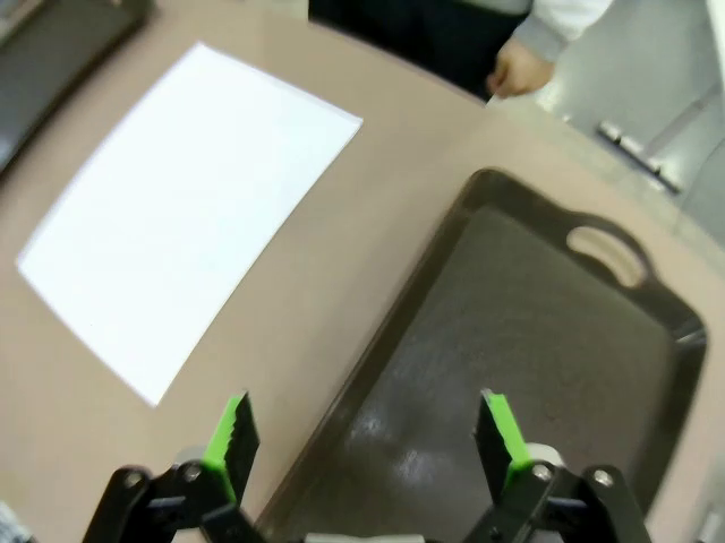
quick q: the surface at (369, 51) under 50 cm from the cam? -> Yes.
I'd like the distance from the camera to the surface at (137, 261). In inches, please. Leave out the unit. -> 12.0
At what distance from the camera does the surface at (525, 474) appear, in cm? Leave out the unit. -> 8.8
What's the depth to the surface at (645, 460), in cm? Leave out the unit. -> 28.1
